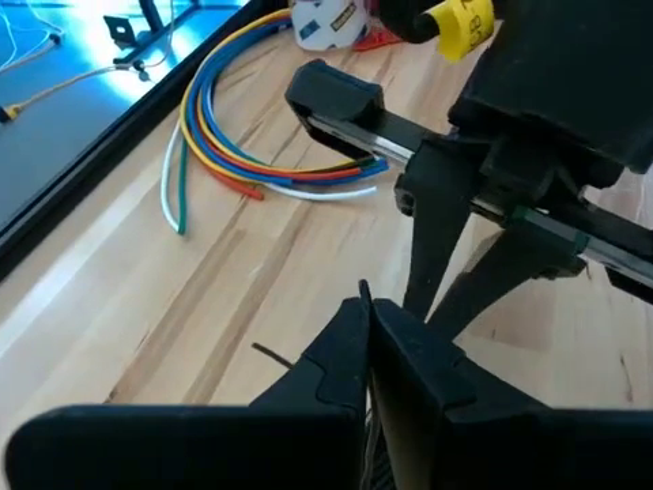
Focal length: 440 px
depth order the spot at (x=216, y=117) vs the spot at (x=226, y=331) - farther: The spot at (x=216, y=117)
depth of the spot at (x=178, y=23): 2885 mm
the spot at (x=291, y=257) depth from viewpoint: 295 mm
